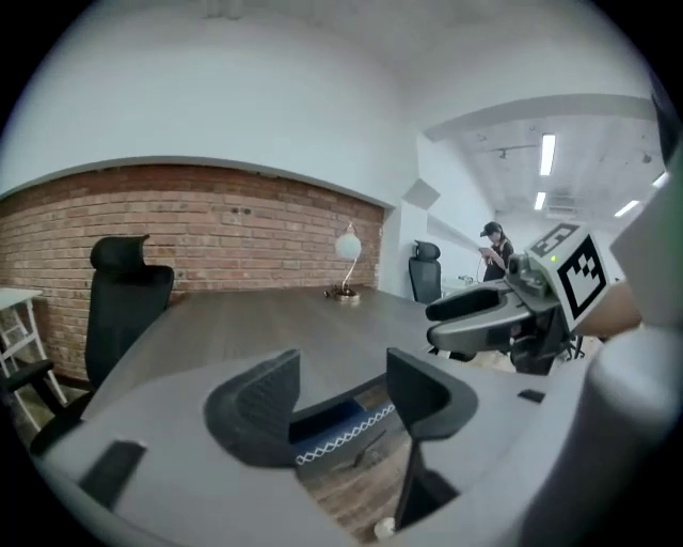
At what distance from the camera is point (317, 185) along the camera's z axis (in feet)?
2.99

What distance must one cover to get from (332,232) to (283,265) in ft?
1.30

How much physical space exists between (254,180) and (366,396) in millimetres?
1560

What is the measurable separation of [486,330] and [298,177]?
0.99 m

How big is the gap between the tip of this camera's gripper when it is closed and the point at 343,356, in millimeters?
295

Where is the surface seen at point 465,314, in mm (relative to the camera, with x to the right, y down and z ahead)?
(158, 53, 170)

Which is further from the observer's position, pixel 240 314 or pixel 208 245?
pixel 208 245

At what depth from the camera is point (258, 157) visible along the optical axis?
64.0 cm

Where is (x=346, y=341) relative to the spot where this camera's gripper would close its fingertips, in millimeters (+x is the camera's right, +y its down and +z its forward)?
(6, 141, 325)

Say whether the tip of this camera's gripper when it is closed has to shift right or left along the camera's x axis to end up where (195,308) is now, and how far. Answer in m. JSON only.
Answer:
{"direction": "left", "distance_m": 0.569}

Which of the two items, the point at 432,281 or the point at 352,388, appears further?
the point at 432,281

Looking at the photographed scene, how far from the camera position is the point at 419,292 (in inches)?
44.58

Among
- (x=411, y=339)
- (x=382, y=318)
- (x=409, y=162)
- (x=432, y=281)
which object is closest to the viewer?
(x=411, y=339)

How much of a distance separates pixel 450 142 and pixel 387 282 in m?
2.38

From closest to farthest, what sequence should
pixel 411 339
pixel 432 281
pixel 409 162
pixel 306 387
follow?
pixel 306 387 < pixel 411 339 < pixel 409 162 < pixel 432 281

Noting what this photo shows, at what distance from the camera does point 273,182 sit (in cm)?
81.2

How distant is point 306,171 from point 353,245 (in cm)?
49.2

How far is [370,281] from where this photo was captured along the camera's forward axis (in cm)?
133.1

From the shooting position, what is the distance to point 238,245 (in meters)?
0.77

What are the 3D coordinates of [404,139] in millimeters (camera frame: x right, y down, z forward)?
(518, -1087, 1032)

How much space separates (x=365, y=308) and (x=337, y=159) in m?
0.88

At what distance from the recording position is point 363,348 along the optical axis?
401mm

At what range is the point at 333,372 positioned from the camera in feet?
1.00

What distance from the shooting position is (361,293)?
3.254ft

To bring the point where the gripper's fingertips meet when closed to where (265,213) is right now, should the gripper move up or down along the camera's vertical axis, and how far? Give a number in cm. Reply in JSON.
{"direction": "up", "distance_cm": 38.9}

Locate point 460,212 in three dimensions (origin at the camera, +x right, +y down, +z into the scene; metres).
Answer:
(1.729, -0.885, 1.936)

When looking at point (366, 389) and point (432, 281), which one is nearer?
point (366, 389)
